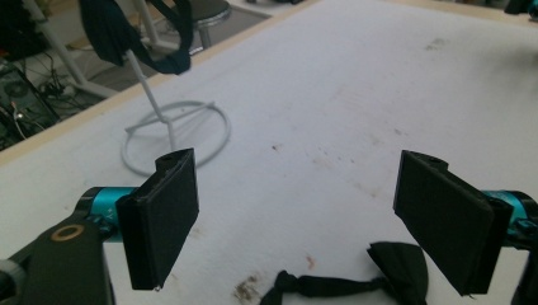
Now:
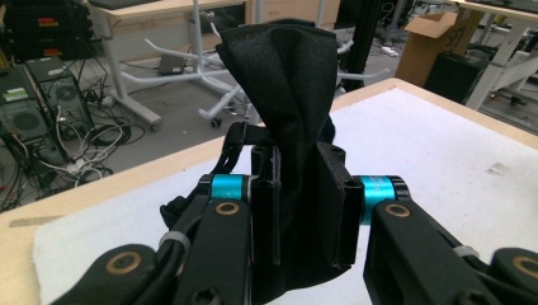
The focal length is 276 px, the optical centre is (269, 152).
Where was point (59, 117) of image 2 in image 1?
[16, 114]
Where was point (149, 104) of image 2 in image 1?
[112, 85]
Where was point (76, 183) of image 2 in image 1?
hidden
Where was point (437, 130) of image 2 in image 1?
[376, 22]
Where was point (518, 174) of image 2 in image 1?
[458, 44]
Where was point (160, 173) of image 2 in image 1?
[81, 123]
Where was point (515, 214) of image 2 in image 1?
[450, 80]
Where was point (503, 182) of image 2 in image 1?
[441, 54]
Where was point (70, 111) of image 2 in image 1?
[28, 107]
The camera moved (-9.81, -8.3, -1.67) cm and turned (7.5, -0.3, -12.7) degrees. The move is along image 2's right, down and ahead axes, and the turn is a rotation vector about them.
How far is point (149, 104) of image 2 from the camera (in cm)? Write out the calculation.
Match in image 1: (112, 85)
Lens distortion: small
Without the rotation = (112, 85) rotated by (-7.5, 0.3, 12.7) degrees = (133, 91)
Shift in x = 133 - 149 = -16 px
Pixels from centre = 133 - 269 = -136 px
Depth = (focal length * move right - pixels from centre * move ahead) / shift = (276 * (-9.81) - (-136) * (-1.67)) / (-16) = (-2707.56 - 227.12) / (-16) = -2934.68 / (-16) = 183.4 cm
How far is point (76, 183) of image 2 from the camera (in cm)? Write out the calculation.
Match in image 1: hidden, so can't triangulate
Depth by eye: about 119.8 cm
